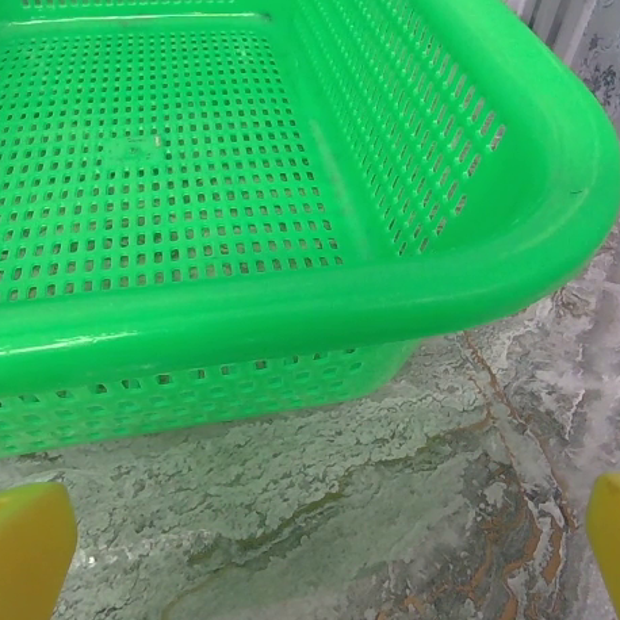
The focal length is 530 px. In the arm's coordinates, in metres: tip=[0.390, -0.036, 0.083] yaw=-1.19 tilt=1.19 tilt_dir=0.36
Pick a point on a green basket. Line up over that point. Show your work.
Green basket: pixel (186, 202)
Where the gripper would land: (318, 601)
Offset right in the image ≈ -0.061 m
Offset up in the image ≈ 0.162 m
Image right, in the arm's axes = (cos(yaw), sin(yaw)) = (cos(-1.19), sin(-1.19)) = (0.372, -0.928)
Image up, in the arm's axes = (-sin(yaw), cos(yaw)) = (0.928, 0.372)
Move = offset right * image right + offset up * image up = -0.061 * (0.372, -0.928) + 0.162 * (0.928, 0.372) = (0.128, 0.117) m
New position = tip + move = (0.390, -0.036) + (0.128, 0.117) = (0.518, 0.081) m
Distance to move = sqrt(0.128^2 + 0.117^2) = 0.173 m
Lined up before the move (within 0.02 m)? 0.173 >= 0.02, so no
